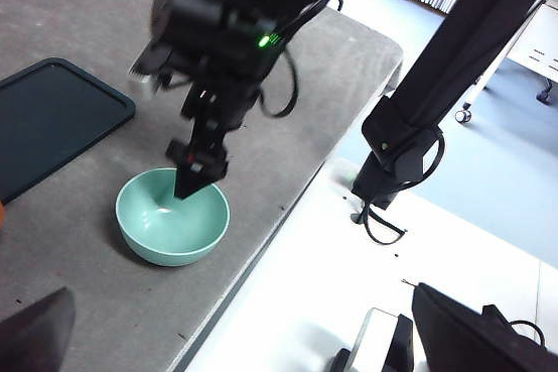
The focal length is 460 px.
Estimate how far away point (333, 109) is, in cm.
79.1
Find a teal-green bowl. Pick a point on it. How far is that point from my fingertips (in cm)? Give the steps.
Where the fingertips would meet: pixel (249, 297), depth ~ 12.3 cm
Teal-green bowl: pixel (171, 232), depth ~ 53.5 cm
Ahead = object depth - fingertip depth = 53.5 - 12.3 = 41.2 cm
Right of the fingertips ~ -8.7 cm
Down from the fingertips ~ 2.3 cm
Distance = sqrt(ahead**2 + right**2 + down**2) = sqrt(41.2**2 + (-8.7)**2 + 2.3**2) = 42.2 cm
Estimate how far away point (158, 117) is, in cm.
66.8
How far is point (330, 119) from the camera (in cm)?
76.9
